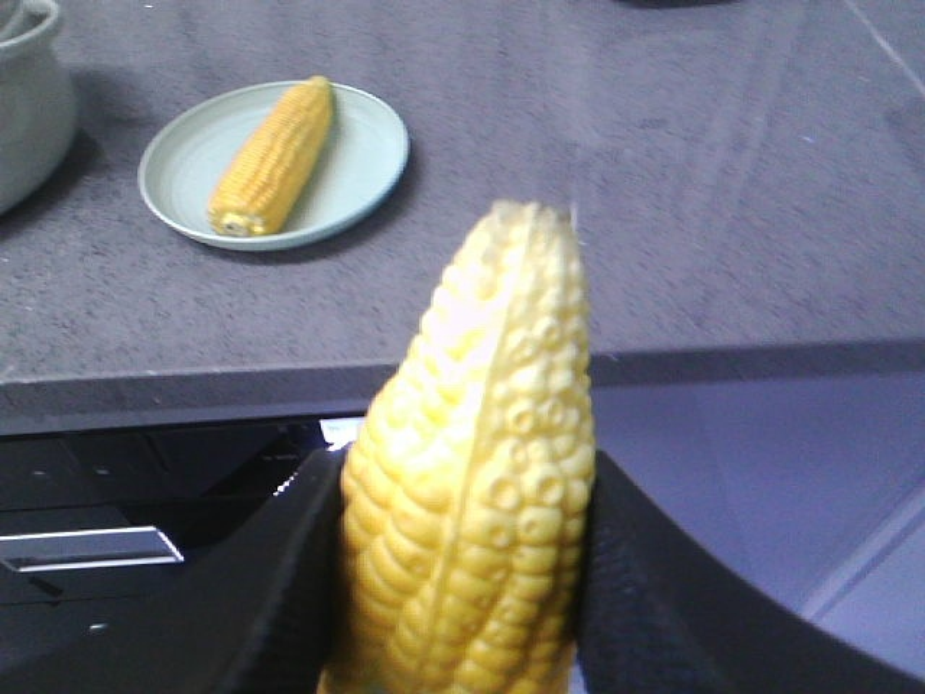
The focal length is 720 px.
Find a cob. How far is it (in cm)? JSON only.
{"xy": [467, 480], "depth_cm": 9.0}
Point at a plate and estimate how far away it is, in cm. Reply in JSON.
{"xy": [362, 162], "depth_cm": 56.3}
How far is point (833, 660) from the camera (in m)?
0.06
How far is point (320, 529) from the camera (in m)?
0.10
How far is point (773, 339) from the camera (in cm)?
43.5
